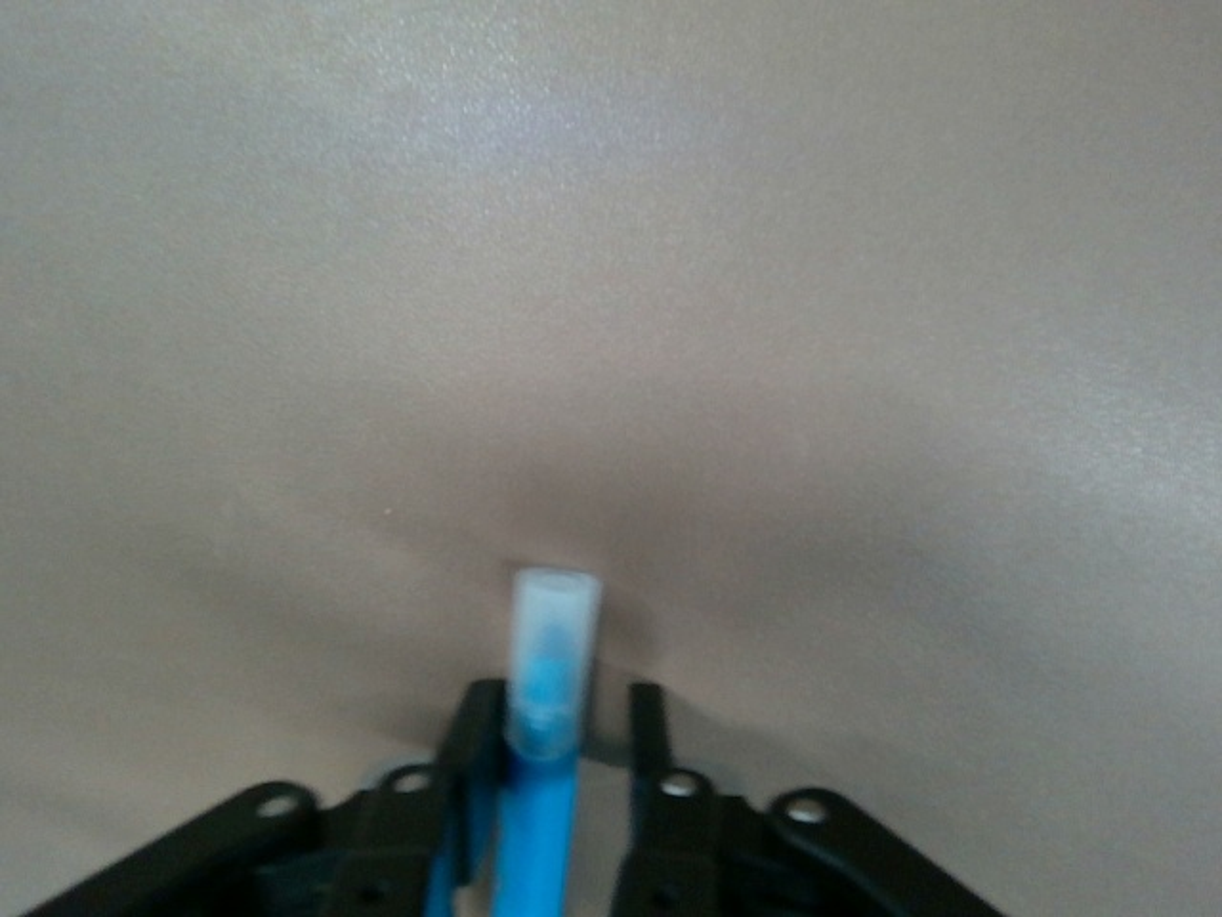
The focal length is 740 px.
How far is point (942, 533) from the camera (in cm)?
14.7
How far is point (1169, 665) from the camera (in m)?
0.150
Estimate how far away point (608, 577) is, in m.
0.152
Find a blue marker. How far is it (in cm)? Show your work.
Pixel: (554, 600)
Endpoints: (506, 741), (580, 746)
Size in the image = √((580 - 506)² + (746 - 741)²) = 74 px
Real size ≈ 1.5 cm
Distance from the camera = focal length · real size / size in the image = 740 · 1.5 / 74 = 15.0 cm
